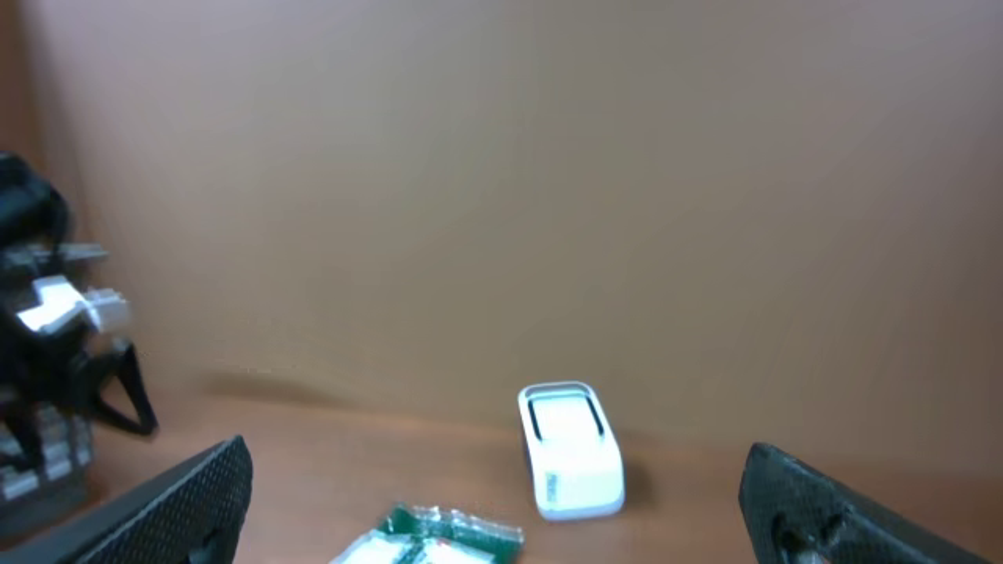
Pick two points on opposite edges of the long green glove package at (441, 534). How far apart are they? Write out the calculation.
Physical size ≈ 14.6 cm
Edge pixels: (367, 534), (521, 534)
Size in pixels = 521 - 367 = 154 px
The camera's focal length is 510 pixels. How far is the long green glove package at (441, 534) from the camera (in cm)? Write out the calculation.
Depth = focal length * physical size / size in pixels = 510 * 14.6 / 154 = 48.4 cm
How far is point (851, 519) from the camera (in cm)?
6.7
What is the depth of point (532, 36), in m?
0.582
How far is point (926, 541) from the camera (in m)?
0.061
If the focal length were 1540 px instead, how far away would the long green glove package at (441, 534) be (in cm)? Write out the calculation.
Depth = focal length * physical size / size in pixels = 1540 * 14.6 / 154 = 146.0 cm
